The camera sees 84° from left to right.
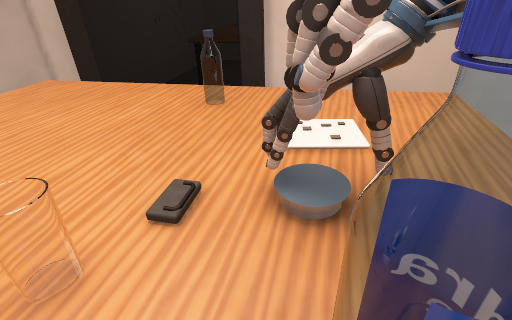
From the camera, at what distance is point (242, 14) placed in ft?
5.604

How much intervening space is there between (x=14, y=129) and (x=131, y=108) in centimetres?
31.0

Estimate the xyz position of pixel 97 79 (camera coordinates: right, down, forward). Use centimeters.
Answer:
(-120.4, -61.2, 216.0)

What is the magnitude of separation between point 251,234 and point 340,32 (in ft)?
1.055

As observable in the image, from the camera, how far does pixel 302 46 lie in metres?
0.177

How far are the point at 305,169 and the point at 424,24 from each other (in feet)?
0.884

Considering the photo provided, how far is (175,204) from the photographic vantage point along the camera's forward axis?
1.480 ft

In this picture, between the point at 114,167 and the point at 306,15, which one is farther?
the point at 114,167

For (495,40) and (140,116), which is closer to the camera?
(495,40)

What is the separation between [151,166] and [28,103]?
743mm

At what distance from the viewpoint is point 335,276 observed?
0.348 metres

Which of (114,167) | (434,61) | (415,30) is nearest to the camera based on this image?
(415,30)

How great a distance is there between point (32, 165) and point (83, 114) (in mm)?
316

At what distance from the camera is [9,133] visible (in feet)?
2.528

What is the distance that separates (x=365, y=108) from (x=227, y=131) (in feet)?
1.431

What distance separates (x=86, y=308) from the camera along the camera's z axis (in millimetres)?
322

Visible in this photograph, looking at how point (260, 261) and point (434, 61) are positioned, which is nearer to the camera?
point (260, 261)

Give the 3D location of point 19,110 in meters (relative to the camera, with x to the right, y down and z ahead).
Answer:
(-0.780, -0.163, 0.937)

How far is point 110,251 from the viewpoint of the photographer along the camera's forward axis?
39.4 cm

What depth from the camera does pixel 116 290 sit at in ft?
1.117

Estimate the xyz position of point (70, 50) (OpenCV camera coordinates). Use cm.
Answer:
(-145.2, -85.7, 222.6)

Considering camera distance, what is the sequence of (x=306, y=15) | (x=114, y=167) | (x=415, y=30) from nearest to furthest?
(x=306, y=15), (x=415, y=30), (x=114, y=167)

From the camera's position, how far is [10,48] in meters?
2.043
